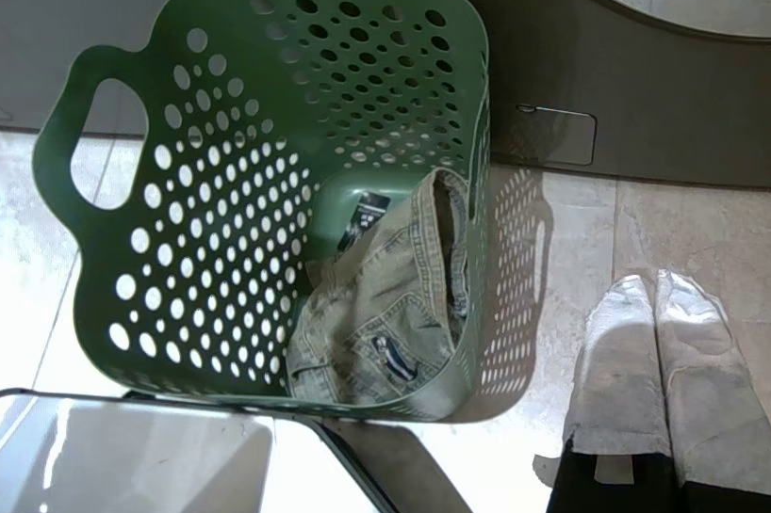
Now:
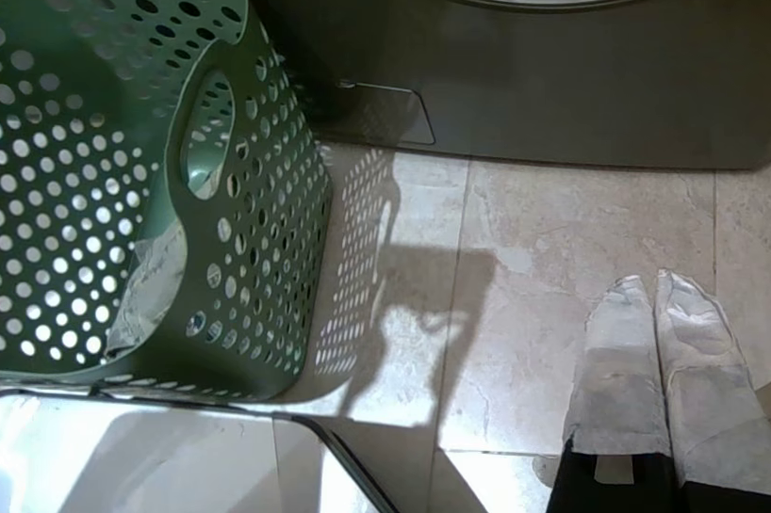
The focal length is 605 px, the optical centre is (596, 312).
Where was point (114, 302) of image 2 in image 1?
[288, 322]
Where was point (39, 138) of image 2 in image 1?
[241, 164]
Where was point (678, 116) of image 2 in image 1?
out of view
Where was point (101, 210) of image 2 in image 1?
[280, 231]
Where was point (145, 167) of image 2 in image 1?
[310, 188]
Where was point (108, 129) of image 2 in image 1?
[288, 152]
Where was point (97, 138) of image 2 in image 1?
[279, 161]
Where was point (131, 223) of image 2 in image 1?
[300, 243]
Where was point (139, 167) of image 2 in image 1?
[305, 188]
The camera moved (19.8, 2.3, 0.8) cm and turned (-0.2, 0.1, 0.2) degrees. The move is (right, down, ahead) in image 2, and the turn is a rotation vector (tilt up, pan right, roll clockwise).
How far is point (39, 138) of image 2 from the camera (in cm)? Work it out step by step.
Same point in image 1: (241, 164)
Lens distortion: small
With the camera's turn undone = (241, 164) rotated by (0.2, -0.1, -0.2) degrees = (239, 163)
Disparity in x = 239 − 39 = 200 px
Pixels from centre = 239 − 596 = -357 px
Depth = (focal length × move right − pixels from centre × move ahead) ÷ disparity = (605 × 19.8 − (-357) × 0.8) ÷ 200 = (11979 − (-285.6)) ÷ 200 = 12264.6 ÷ 200 = 61.3 cm
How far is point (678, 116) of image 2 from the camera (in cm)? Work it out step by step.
Same point in image 1: out of view, so can't triangulate
Depth ≈ 69.8 cm
